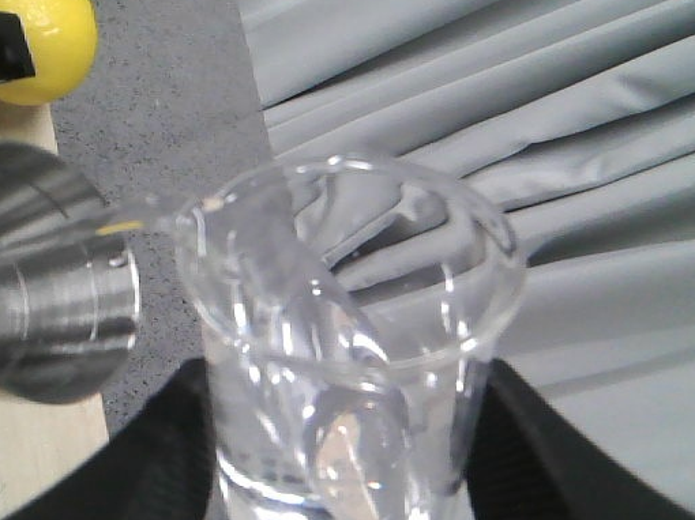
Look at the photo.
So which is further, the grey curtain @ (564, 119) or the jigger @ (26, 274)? the grey curtain
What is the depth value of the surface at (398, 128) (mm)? 647 millimetres
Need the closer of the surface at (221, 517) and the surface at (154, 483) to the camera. the surface at (154, 483)
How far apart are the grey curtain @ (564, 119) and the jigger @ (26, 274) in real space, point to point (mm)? 533 millimetres
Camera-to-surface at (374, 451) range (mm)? 79 millimetres
